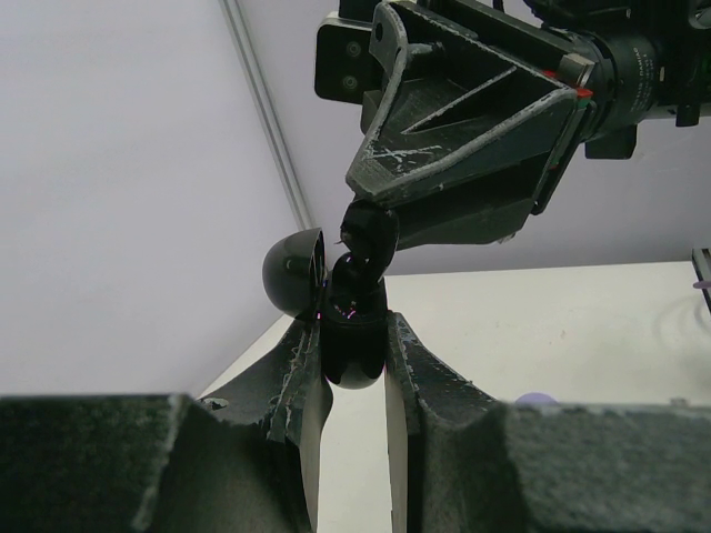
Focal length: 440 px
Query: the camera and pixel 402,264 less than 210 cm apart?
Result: yes
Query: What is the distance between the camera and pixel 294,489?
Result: Approximately 7 cm.
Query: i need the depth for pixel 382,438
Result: The camera is 52 cm from pixel 382,438.
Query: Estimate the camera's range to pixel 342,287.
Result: Somewhere near 13 cm.
